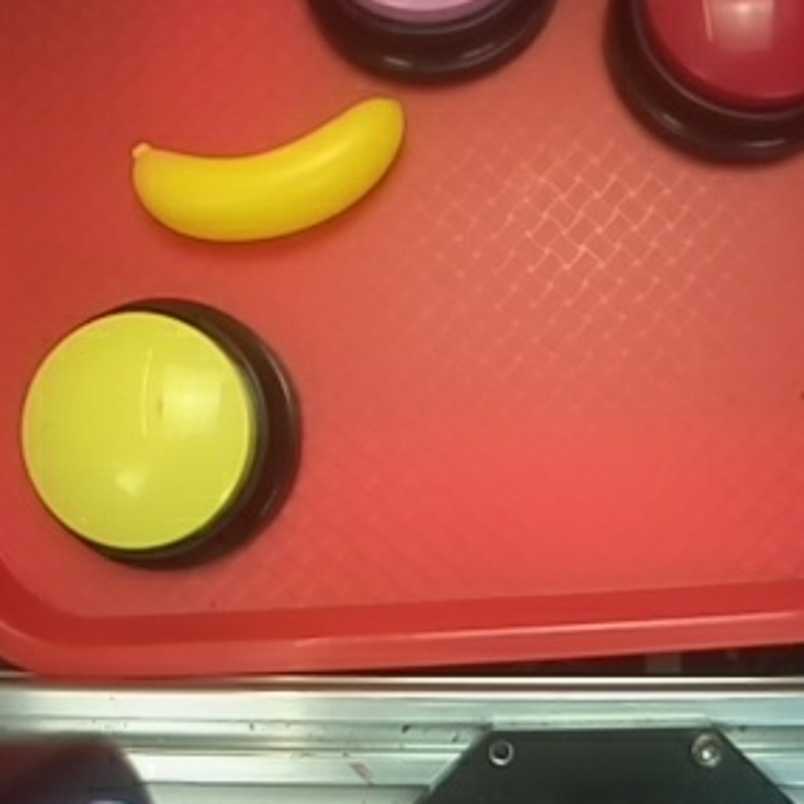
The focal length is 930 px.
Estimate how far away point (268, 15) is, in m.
0.311
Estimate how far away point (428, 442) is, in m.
0.306
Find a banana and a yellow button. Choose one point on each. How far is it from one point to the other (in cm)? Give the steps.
Banana: at (274, 172), depth ≈ 28.2 cm
Yellow button: at (144, 431), depth ≈ 27.0 cm
Offset across the image ≈ 8.7 cm
Depth offset = 28.2 - 27.0 = 1.2 cm
Total distance = √(offset across the image² + depth offset²) = √(8.7² + 1.2²) = 8.8 cm
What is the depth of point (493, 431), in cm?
30.6
